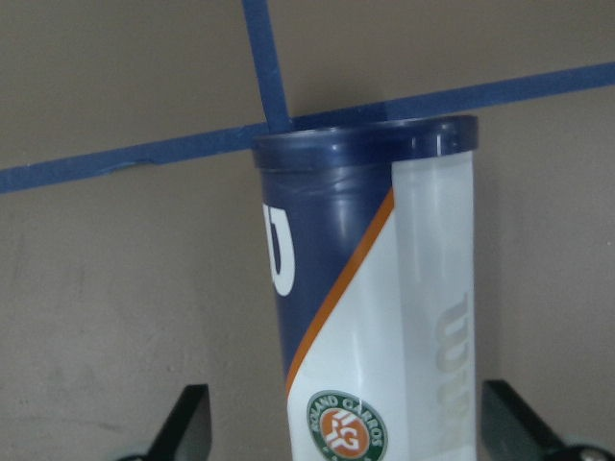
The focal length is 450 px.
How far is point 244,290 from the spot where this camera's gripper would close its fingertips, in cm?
6.9

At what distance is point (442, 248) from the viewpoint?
0.14 metres

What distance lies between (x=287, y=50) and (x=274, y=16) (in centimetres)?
1.4

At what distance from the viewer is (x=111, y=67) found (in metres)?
0.18

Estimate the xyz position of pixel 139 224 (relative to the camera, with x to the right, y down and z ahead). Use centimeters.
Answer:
(-7.4, -0.3, 19.7)

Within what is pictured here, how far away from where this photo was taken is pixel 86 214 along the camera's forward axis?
7.65 inches

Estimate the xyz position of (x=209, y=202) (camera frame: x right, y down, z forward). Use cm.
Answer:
(-4.4, -1.3, 19.6)

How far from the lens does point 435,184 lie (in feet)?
0.44

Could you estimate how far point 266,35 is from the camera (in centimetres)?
18.3

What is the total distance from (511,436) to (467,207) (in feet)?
0.23

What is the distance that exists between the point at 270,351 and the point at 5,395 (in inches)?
5.02

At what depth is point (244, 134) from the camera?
0.19 meters

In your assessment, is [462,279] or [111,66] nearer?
[462,279]

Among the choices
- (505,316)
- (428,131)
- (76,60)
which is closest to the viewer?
(428,131)

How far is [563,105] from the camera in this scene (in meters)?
0.20

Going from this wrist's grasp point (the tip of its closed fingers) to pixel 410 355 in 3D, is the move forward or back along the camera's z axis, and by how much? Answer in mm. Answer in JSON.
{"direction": "back", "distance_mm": 19}

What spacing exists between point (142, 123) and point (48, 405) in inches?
5.62

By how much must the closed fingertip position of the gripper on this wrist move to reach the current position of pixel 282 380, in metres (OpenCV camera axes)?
(-0.025, 0.015, 0.056)

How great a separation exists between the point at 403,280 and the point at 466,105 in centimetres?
9.8

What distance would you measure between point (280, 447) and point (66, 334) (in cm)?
11.7

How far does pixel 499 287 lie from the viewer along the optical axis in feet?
0.70

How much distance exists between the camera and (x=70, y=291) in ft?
0.66

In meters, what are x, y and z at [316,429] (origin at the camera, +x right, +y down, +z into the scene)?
(0.003, 0.068, 0.153)

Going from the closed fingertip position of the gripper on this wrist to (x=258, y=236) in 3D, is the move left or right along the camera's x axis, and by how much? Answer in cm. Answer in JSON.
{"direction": "left", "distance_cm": 3.5}

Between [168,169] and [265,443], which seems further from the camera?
[265,443]

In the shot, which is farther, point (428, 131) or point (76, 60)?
point (76, 60)

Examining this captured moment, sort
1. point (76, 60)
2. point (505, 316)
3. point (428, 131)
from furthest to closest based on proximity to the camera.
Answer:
1. point (505, 316)
2. point (76, 60)
3. point (428, 131)
